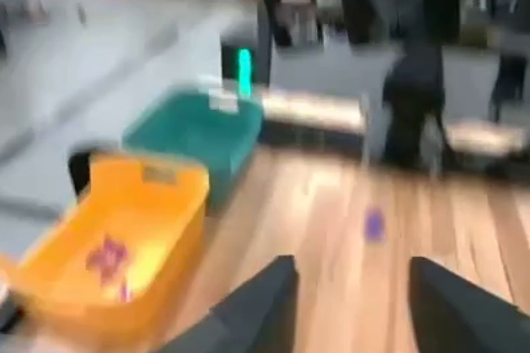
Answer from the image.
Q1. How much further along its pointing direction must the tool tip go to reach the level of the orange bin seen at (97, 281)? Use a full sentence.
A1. In the gripper's forward direction, the gap from the tips to the orange bin seen at (97, 281) measures 29.9cm.

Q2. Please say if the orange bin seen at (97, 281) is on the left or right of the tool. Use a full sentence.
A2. To grasp the orange bin seen at (97, 281), the jaws have to slide left.

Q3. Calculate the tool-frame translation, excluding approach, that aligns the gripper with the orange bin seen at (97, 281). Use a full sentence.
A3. In the end effector's frame, pointing the fingers straight at the orange bin seen at (97, 281) calls for a shift of 24.3cm to the left and 17.5cm down.

